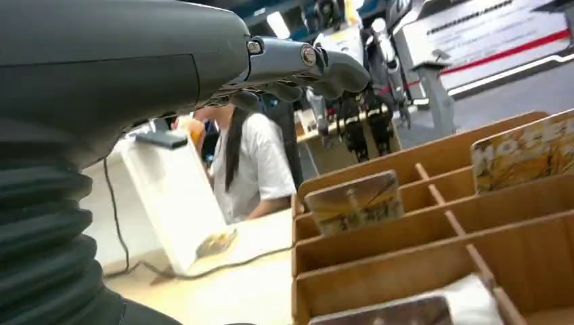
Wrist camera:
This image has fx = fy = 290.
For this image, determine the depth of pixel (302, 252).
182 millimeters
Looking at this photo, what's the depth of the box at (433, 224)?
166 millimeters
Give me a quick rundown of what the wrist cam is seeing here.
A dark robotic hand and arm with a ribbed section fill the left side, and a brown divided organizer holding flat printed items is on the right. Behind them, a person in a white top is by a light-colored table. Further back there is dark equipment and a white panel with a red stripe.
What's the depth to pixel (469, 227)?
163 millimeters
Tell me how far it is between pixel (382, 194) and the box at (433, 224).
35 millimeters
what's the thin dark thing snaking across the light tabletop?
a cable
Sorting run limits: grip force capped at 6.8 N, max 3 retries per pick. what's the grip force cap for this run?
6.8 N
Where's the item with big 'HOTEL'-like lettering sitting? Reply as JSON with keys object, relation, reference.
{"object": "item with big lettering", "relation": "in", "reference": "brown divided organizer"}
